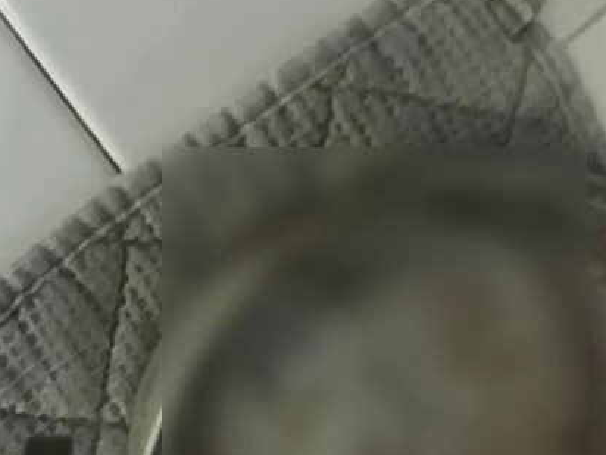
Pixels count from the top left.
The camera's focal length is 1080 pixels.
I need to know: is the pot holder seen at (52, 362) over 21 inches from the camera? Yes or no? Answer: no
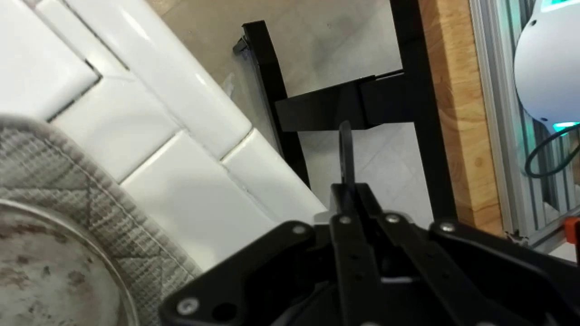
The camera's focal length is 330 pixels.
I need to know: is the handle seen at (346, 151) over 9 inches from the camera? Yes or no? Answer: no
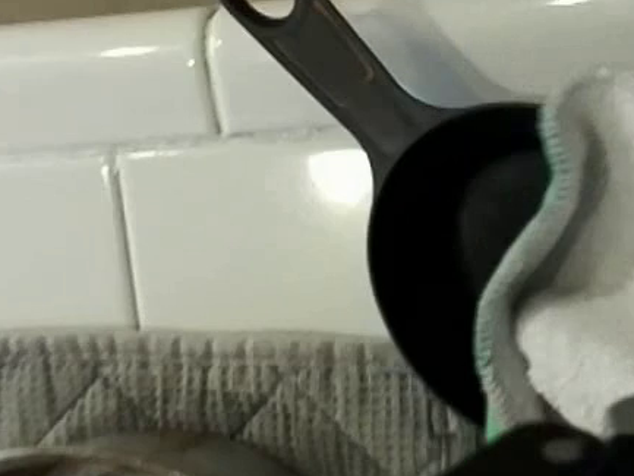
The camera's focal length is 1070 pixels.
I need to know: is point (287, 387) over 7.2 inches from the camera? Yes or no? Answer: yes
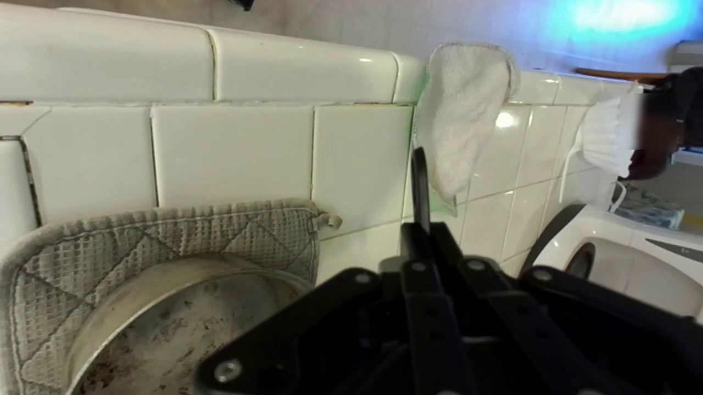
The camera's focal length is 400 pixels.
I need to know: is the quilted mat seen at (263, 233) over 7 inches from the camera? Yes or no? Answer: yes
